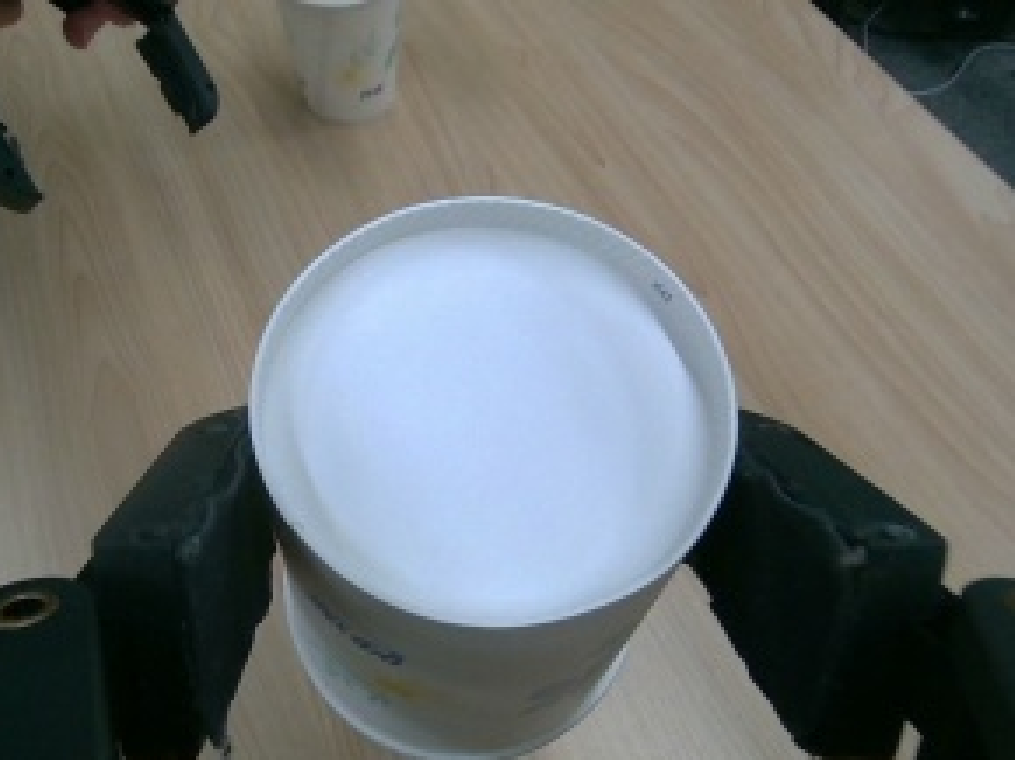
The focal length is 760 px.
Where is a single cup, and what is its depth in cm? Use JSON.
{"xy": [344, 54], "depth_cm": 39.2}
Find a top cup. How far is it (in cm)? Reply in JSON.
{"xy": [491, 450], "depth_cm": 8.6}
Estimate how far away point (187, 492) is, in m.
0.08
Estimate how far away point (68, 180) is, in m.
0.42
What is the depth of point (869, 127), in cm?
42.5
